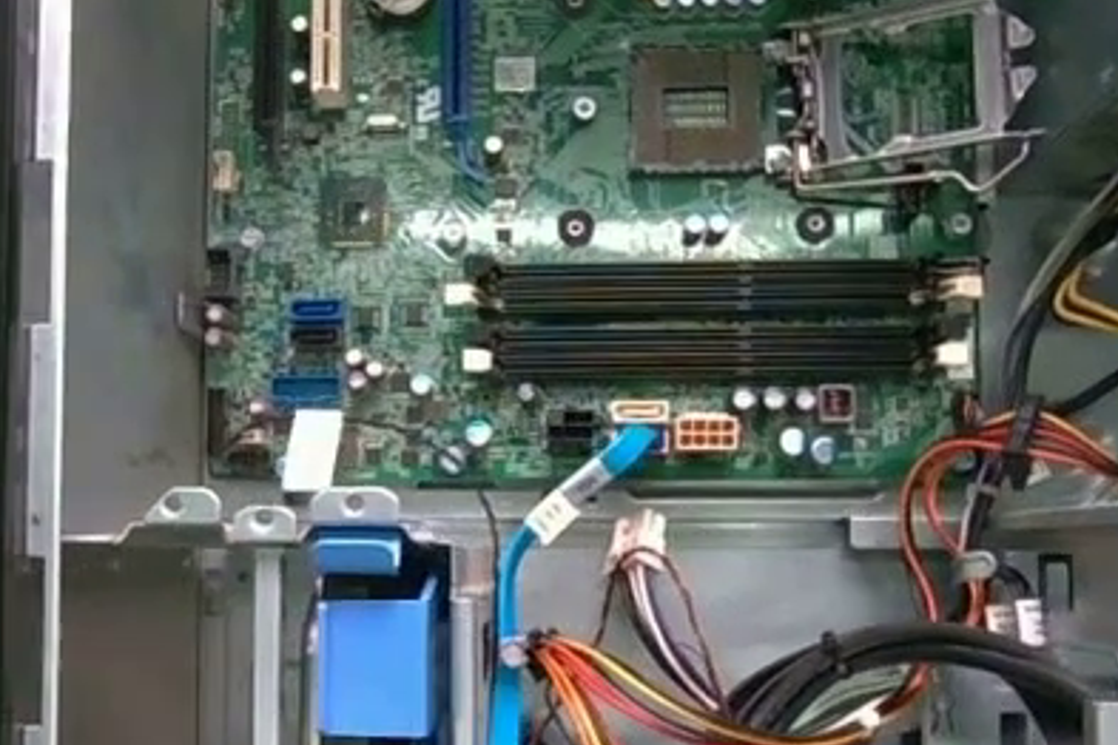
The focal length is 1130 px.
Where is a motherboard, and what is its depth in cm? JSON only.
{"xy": [613, 103], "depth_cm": 35.8}
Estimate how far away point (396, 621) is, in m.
0.22
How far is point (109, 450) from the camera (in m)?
0.30
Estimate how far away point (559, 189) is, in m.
0.36
